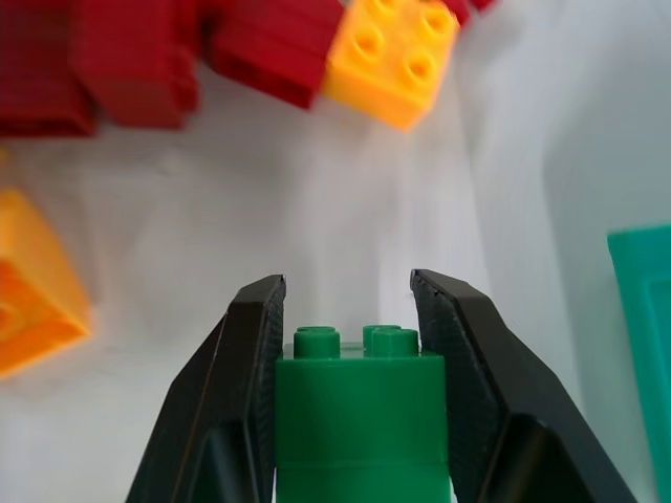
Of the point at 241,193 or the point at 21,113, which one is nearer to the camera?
the point at 21,113

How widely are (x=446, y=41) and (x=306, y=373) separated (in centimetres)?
10.5

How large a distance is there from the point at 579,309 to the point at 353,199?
0.091m

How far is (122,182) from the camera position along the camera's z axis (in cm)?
12.5

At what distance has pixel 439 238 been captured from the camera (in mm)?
144

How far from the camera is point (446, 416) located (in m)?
0.074

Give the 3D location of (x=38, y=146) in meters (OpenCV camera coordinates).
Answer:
(-0.086, -0.031, 0.121)

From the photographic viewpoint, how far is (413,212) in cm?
14.3

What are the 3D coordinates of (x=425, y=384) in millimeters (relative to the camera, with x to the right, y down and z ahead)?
(17, 24, 75)

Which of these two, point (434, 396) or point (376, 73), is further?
point (376, 73)

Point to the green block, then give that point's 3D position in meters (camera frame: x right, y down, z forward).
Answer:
(359, 420), at (0.005, 0.030, 0.074)

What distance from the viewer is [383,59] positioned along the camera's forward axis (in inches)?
4.75

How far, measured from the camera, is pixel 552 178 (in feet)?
0.510

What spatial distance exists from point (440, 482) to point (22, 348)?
100 mm

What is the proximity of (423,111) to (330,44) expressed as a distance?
3.4cm

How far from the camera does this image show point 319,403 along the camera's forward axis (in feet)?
0.242

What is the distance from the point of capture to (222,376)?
2.47 inches

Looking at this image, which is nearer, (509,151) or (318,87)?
(318,87)
